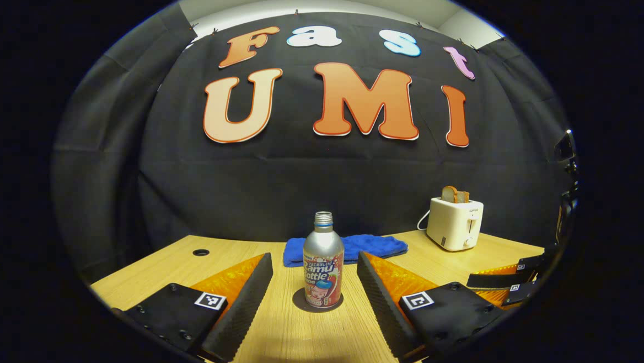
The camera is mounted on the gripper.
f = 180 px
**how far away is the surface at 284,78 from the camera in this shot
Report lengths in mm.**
504

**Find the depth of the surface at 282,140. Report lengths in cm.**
49.9

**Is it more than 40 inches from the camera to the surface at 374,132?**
No

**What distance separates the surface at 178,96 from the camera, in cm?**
48.2

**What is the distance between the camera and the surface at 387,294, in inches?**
3.1

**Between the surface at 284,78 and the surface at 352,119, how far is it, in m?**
0.287

